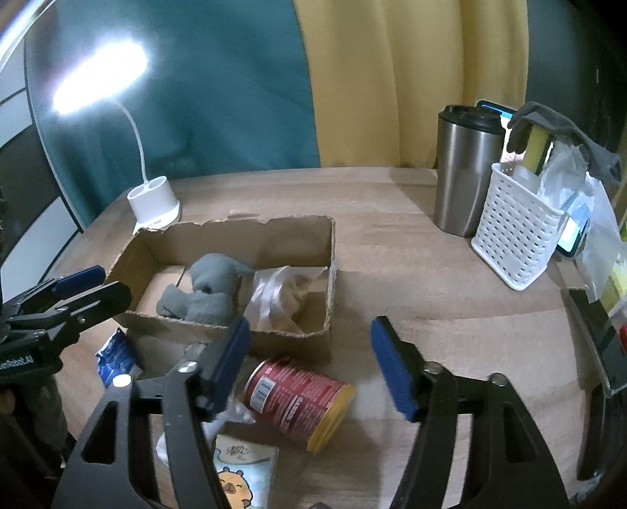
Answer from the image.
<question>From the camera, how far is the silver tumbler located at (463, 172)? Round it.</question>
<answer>23 centimetres</answer>
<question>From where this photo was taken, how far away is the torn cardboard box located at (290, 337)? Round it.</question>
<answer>15 centimetres</answer>
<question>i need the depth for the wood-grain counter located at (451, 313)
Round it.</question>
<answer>21 centimetres</answer>
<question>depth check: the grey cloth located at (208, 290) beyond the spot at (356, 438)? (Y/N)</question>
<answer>Y</answer>
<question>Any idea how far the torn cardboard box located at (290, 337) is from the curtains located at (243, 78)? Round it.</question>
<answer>44 centimetres</answer>
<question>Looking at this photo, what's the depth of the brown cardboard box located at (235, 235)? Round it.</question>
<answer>26 centimetres</answer>
